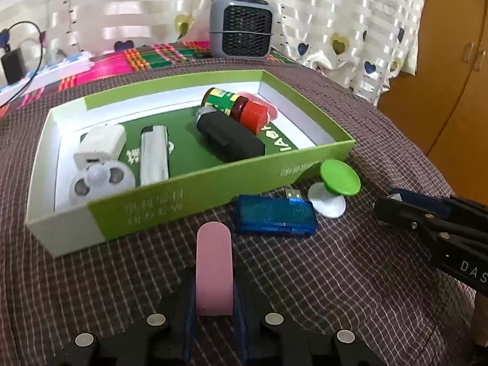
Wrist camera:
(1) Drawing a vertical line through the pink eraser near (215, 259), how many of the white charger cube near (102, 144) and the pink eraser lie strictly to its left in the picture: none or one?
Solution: one
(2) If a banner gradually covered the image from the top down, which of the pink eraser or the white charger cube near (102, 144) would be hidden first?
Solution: the white charger cube
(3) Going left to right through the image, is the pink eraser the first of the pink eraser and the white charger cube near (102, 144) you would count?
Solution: no
